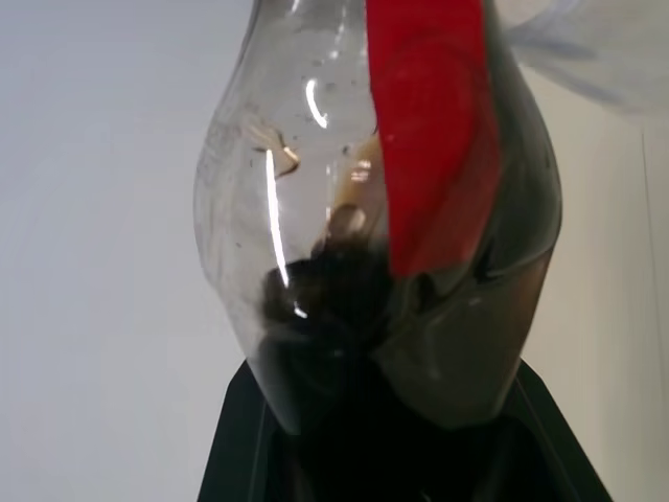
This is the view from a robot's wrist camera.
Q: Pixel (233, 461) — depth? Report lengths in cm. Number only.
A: 5.8
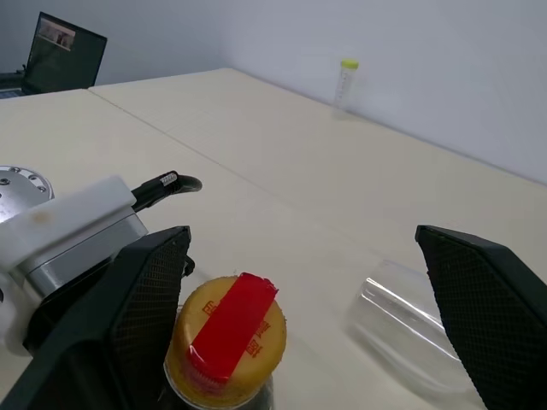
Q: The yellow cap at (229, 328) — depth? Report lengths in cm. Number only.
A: 8.2
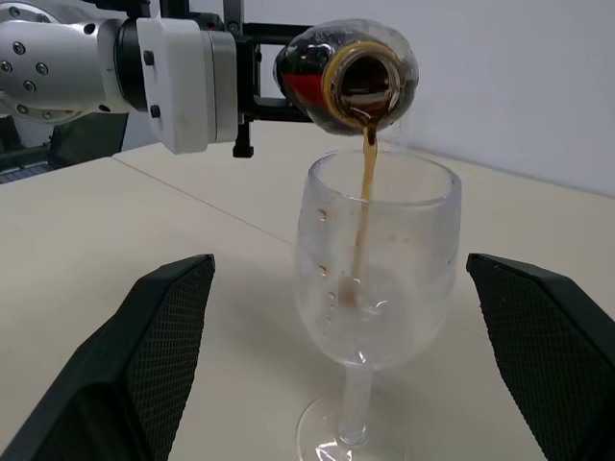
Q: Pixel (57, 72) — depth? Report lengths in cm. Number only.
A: 18.9
